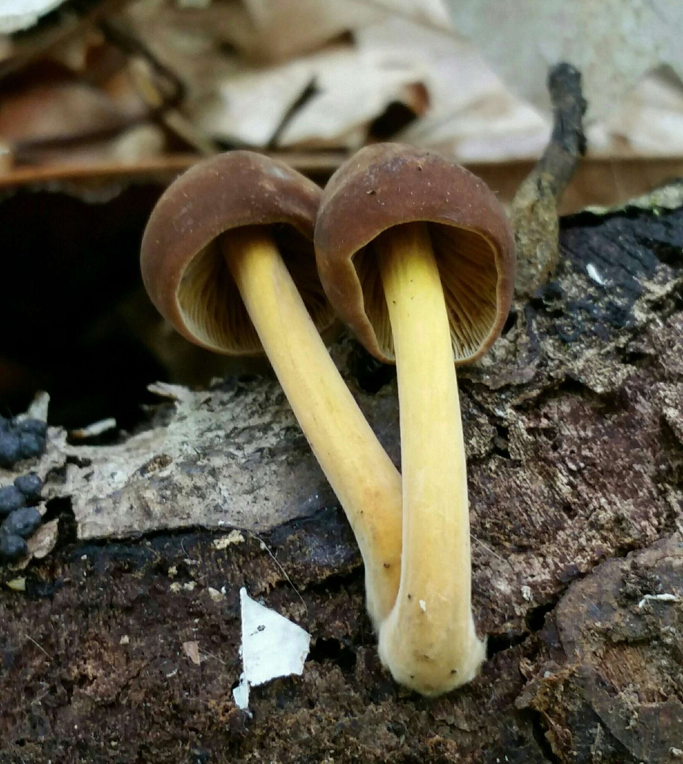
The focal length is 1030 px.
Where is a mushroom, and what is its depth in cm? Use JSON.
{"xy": [421, 323], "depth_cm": 10.5}
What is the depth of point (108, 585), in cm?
10.5
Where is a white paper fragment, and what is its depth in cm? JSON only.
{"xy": [267, 646], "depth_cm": 10.2}
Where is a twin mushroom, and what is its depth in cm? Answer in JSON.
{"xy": [397, 308], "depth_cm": 10.7}
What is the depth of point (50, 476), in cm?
11.2
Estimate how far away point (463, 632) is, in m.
0.099
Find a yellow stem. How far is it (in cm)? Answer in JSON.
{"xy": [428, 479], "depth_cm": 10.0}
